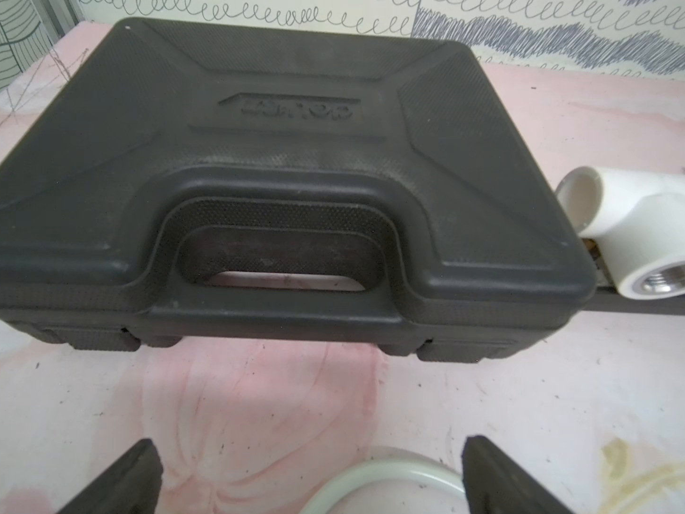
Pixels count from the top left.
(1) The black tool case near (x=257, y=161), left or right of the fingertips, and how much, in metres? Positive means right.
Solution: -0.022
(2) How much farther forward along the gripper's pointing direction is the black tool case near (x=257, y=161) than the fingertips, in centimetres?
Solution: 7.0
